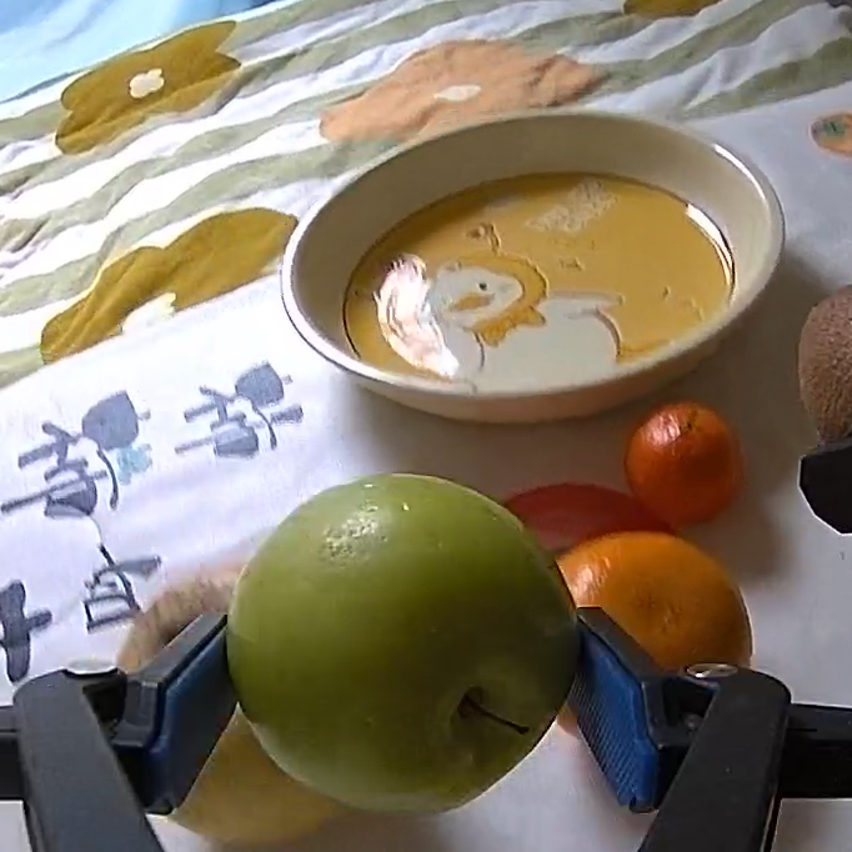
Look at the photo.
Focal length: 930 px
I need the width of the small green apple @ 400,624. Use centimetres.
4.9 centimeters

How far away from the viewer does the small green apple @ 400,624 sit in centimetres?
12.0 centimeters

